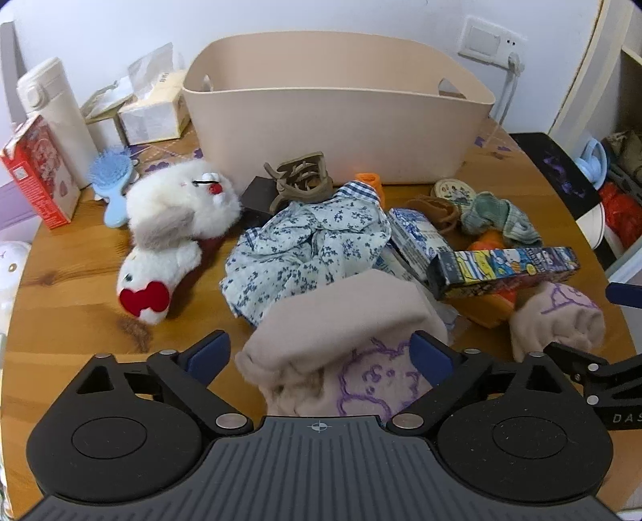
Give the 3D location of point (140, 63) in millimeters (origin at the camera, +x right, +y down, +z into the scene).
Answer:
(-224, -250, 261)

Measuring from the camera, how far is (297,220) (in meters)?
0.228

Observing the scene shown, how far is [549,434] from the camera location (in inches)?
1.74

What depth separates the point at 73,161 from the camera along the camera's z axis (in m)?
0.253

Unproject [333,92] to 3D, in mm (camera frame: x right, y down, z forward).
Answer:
(10, -123, 190)

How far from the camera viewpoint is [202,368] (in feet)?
0.331

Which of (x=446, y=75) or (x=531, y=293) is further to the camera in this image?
(x=446, y=75)

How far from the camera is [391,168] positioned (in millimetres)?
271

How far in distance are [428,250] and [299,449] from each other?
0.636ft

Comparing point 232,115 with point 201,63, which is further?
point 201,63

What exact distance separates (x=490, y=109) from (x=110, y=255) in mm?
387

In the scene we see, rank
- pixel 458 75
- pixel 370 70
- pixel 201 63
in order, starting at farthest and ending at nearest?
pixel 370 70
pixel 458 75
pixel 201 63

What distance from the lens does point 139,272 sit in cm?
18.1

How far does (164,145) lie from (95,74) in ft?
0.748

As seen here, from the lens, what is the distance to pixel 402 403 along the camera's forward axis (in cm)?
14.5

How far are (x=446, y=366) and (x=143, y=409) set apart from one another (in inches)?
3.85

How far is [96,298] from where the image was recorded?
21.6 cm

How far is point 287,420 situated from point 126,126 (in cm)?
41.2

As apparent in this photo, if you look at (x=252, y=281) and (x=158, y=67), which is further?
(x=158, y=67)

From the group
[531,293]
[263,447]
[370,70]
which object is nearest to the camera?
[263,447]

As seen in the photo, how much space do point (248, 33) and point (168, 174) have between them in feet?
0.807

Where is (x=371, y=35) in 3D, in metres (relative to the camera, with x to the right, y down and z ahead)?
(0.069, -0.302, 0.306)

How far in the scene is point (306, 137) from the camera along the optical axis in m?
0.228
